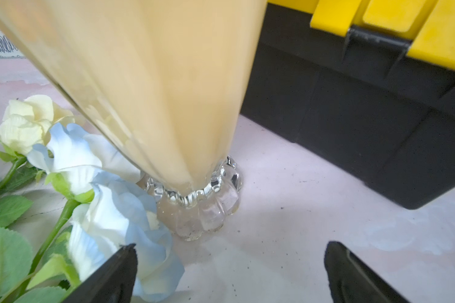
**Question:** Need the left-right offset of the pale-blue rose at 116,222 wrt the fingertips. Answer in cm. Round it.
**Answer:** Roughly 7 cm left.

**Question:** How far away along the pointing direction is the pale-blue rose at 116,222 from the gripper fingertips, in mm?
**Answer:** That'd be 23 mm.

